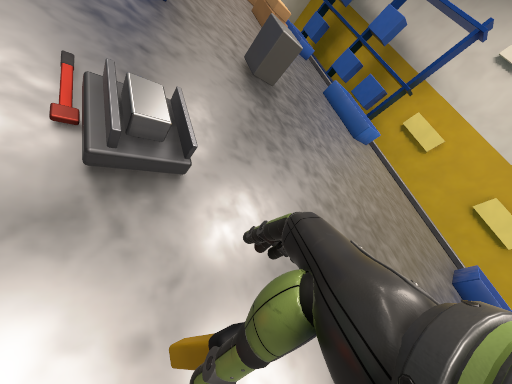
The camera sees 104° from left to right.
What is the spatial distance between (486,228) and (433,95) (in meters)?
2.369

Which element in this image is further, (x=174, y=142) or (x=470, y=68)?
(x=470, y=68)

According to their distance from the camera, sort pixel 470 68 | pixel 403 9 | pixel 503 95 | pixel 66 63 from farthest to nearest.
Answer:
pixel 403 9, pixel 470 68, pixel 503 95, pixel 66 63

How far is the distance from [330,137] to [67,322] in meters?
1.356

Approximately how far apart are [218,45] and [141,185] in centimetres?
85.2

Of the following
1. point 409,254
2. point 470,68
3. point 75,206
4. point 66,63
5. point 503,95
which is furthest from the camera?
point 470,68

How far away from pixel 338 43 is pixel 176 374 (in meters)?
6.380

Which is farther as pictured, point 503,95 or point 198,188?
point 503,95

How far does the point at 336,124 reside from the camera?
1.612 meters

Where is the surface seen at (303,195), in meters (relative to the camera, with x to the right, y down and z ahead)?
(0.158, 0.012, 0.671)

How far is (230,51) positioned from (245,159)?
0.697 m

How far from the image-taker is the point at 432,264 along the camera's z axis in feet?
4.030

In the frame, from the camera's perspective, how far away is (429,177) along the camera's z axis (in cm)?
359.7

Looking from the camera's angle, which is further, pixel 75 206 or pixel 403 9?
pixel 403 9

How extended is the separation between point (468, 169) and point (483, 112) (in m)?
0.898

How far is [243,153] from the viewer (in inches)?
22.80

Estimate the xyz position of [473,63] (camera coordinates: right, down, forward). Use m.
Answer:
(3.513, -2.076, 3.250)

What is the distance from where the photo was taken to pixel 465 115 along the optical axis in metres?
3.297

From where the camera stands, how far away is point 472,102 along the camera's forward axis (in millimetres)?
3245

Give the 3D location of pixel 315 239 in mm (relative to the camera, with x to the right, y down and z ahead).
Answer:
(31, 24, 104)

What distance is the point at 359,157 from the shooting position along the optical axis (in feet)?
4.952

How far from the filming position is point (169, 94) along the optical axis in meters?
0.510

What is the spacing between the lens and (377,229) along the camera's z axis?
94.5 centimetres
